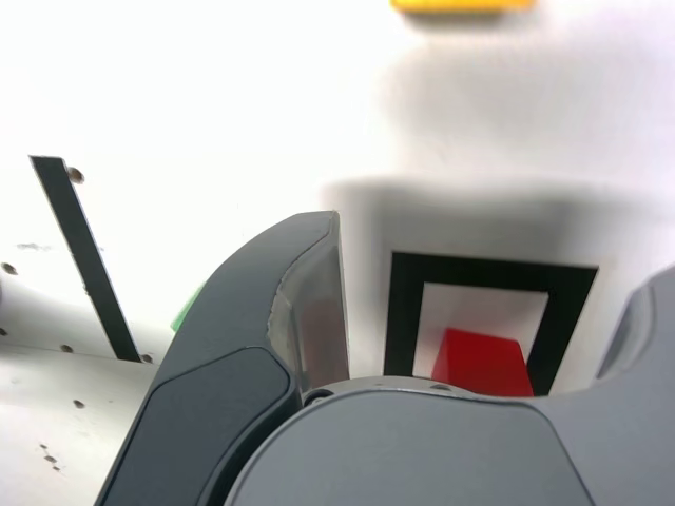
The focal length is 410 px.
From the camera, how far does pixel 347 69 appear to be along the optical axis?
6.53 inches

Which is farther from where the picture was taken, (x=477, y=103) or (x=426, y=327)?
(x=426, y=327)

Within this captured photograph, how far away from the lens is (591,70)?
0.497ft

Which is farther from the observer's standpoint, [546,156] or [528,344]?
[528,344]

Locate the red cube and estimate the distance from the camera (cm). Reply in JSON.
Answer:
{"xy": [483, 361], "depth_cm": 20.9}

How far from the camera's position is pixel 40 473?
0.42 meters

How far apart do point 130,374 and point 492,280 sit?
26.0 cm

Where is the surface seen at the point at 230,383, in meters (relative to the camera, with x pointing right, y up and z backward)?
(-0.018, -0.022, -0.069)

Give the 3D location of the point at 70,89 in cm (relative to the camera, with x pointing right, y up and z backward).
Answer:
(-12.4, 7.7, -19.1)

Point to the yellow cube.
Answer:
[461,5]

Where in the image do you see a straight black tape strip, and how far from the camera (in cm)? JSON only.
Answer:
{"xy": [84, 259], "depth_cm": 24.7}

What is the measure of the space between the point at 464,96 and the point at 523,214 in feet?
0.20

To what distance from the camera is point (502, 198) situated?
18.4 cm

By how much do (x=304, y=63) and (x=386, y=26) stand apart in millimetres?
35

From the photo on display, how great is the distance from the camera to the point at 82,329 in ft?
0.93

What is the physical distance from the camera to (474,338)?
0.22 m

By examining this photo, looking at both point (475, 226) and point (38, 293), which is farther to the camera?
point (38, 293)

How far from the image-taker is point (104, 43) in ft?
0.58

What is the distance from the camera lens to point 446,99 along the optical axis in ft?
0.54

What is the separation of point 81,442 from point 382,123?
38.8cm
